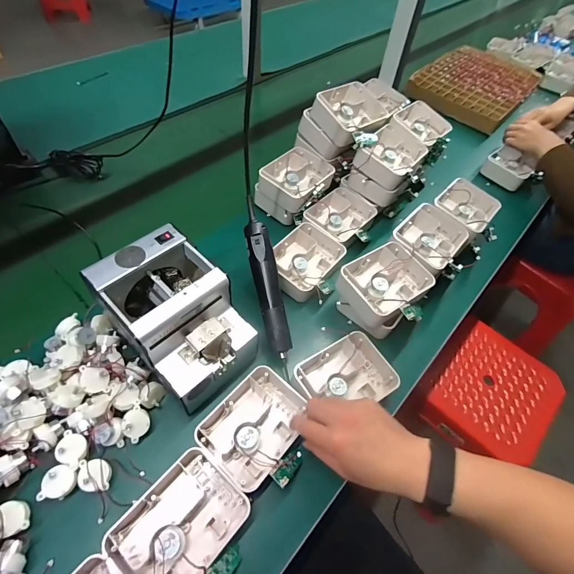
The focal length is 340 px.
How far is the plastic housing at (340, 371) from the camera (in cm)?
48.9
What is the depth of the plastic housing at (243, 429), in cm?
44.3
